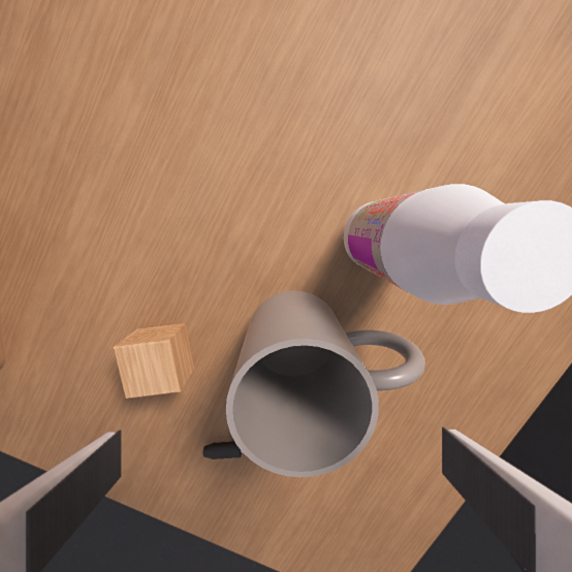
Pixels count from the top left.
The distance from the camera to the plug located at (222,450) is 24.4 centimeters.
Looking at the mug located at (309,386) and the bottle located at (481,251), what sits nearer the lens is the bottle.
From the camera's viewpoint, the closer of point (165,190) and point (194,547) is point (165,190).
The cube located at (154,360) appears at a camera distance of 20.1 centimeters.
